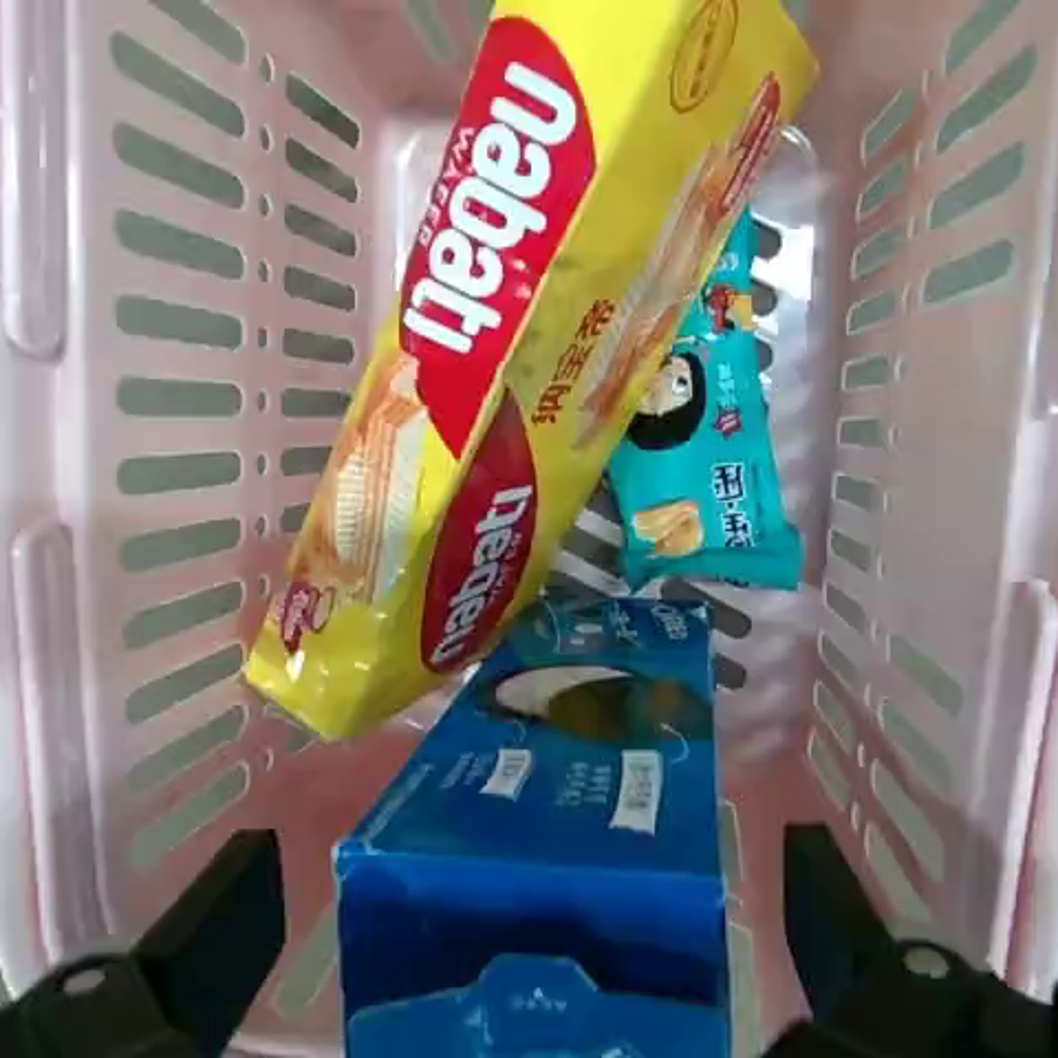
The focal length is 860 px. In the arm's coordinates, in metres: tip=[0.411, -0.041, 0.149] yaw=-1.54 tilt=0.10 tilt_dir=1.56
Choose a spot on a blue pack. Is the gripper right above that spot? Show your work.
Blue pack: at (541, 849)
Where the gripper would land: (540, 831)
Gap right in the image ≈ 0.004 m
Gap up in the image ≈ 0.010 m (measured in the arm's xy plane; from this camera angle, the point appears below the landing spot)
Image right, in the arm's axes = (cos(yaw), sin(yaw)) = (cos(-1.54), sin(-1.54)) = (0.031, -1.000)
Image up, in the arm's axes = (-sin(yaw), cos(yaw)) = (1.000, 0.031)
Move = gap right * image right + gap up * image up = 0.004 * (0.031, -1.000) + 0.010 * (1.000, 0.031) = (0.010, -0.004) m
Goal = tip + move = (0.411, -0.041) + (0.010, -0.004) = (0.421, -0.045) m
Distance to move = sqrt(0.010^2 + (-0.004)^2) = 0.011 m
Lined up (within 0.02 m)? 0.011 < 0.02, so yes
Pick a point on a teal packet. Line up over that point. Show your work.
Teal packet: at (708, 452)
Where the gripper would land: (540, 831)
Gap right in the image ≈ 0.034 m
Gap up in the image ≈ 0.066 m
Image right, in the arm's axes = (cos(yaw), sin(yaw)) = (cos(-1.54), sin(-1.54)) = (0.031, -1.000)
Image up, in the arm's axes = (-sin(yaw), cos(yaw)) = (1.000, 0.031)
Move = gap right * image right + gap up * image up = 0.034 * (0.031, -1.000) + 0.066 * (1.000, 0.031) = (0.067, -0.032) m
Goal = tip + move = (0.411, -0.041) + (0.067, -0.032) = (0.478, -0.073) m
Distance to move = sqrt(0.067^2 + (-0.032)^2) = 0.074 m
Lined up to begin with (within 0.02 m)? 0.074 >= 0.02, so no
